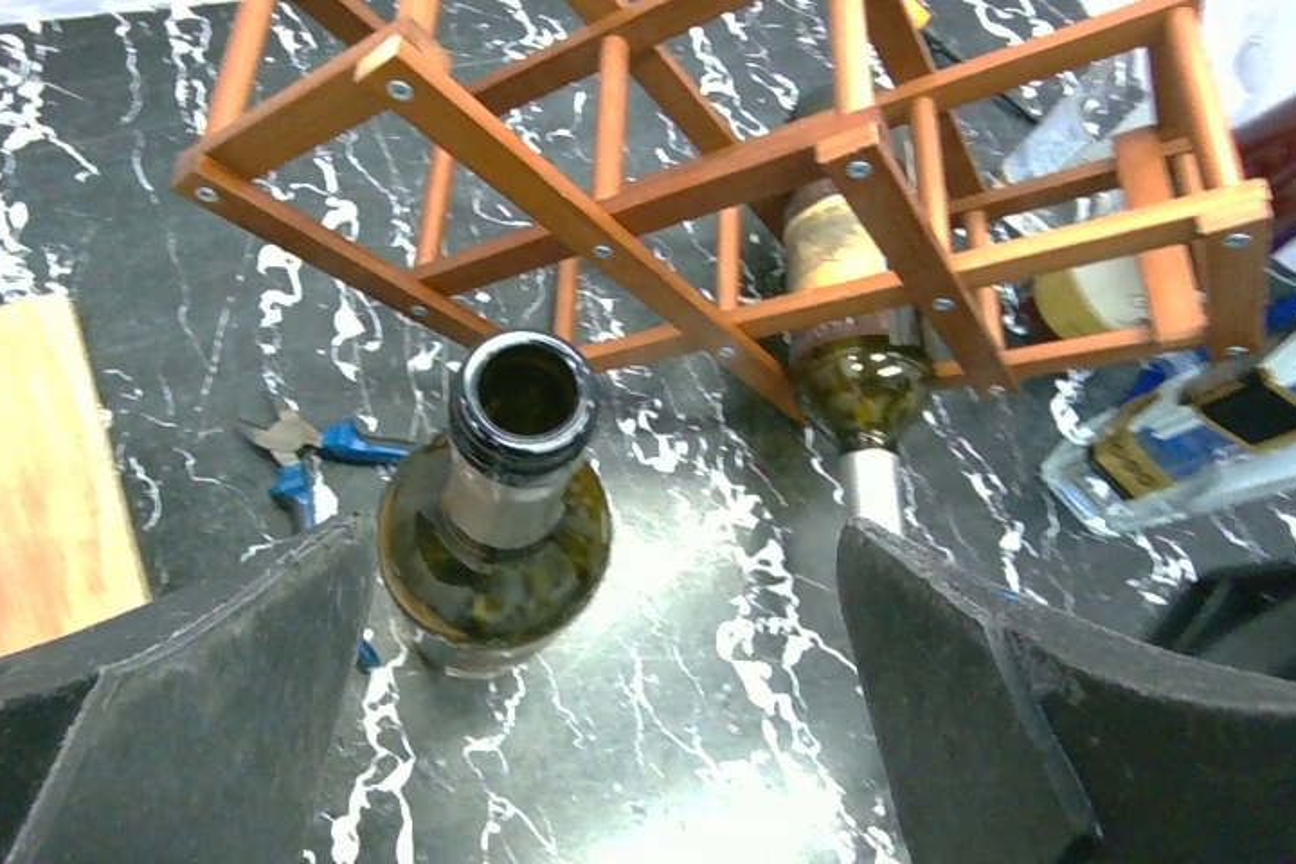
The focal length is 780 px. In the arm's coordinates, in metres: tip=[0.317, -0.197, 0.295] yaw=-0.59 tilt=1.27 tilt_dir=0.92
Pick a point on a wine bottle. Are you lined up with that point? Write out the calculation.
Wine bottle: pixel (494, 535)
Going straight down, the gripper lands at: (543, 613)
Offset right in the image ≈ -0.019 m
Offset up in the image ≈ 0.010 m
Image right, in the arm's axes = (cos(yaw), sin(yaw)) = (cos(-0.59), sin(-0.59)) = (0.831, -0.556)
Image up, in the arm's axes = (-sin(yaw), cos(yaw)) = (0.556, 0.831)
Move = offset right × image right + offset up × image up = -0.019 × (0.831, -0.556) + 0.010 × (0.556, 0.831) = (-0.010, 0.019) m
Goal = tip + move = (0.317, -0.197) + (-0.010, 0.019) = (0.307, -0.178) m
Length of the move = √((-0.010)² + 0.019²) = 0.021 m
Lined up (within 0.02 m)? 0.021 ≥ 0.02, so no
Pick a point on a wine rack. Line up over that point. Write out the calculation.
Wine rack: pixel (1194, 224)
Going straight down, the gripper lands at: (543, 613)
Offset right in the image ≈ 0.237 m
Offset up in the image ≈ 0.148 m
Image right, in the arm's axes = (cos(yaw), sin(yaw)) = (cos(-0.59), sin(-0.59)) = (0.831, -0.556)
Image up, in the arm's axes = (-sin(yaw), cos(yaw)) = (0.556, 0.831)
Move = offset right × image right + offset up × image up = 0.237 × (0.831, -0.556) + 0.148 × (0.556, 0.831) = (0.279, -0.009) m
Goal = tip + move = (0.317, -0.197) + (0.279, -0.009) = (0.596, -0.206) m
Length of the move = √(0.279² + (-0.009)²) = 0.279 m
Lined up before the move (within 0.02 m)? 0.279 ≥ 0.02, so no
